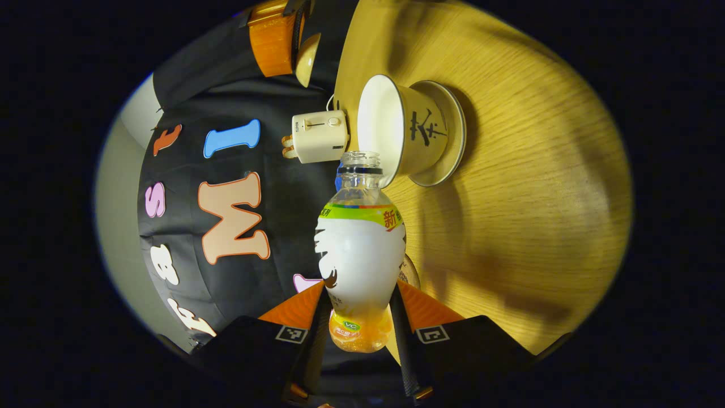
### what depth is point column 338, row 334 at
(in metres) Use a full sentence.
Judging by eye, point column 338, row 334 is 0.111 meters from the camera.

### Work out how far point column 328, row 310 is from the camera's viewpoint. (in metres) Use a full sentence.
The range from the camera to point column 328, row 310 is 0.103 meters.

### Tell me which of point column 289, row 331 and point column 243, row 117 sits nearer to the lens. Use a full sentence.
Between point column 243, row 117 and point column 289, row 331, the nearer to the camera turns out to be point column 289, row 331.

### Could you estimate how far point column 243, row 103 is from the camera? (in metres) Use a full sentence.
The camera sees point column 243, row 103 at a depth of 0.529 meters.

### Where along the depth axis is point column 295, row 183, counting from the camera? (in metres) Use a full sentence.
Looking through the camera, point column 295, row 183 is about 0.683 meters away.

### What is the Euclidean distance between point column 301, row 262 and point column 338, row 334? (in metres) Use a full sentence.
The actual distance between point column 301, row 262 and point column 338, row 334 is close to 0.576 meters.

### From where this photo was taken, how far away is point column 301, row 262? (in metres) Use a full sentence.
The z-distance from the camera to point column 301, row 262 is 0.631 meters.

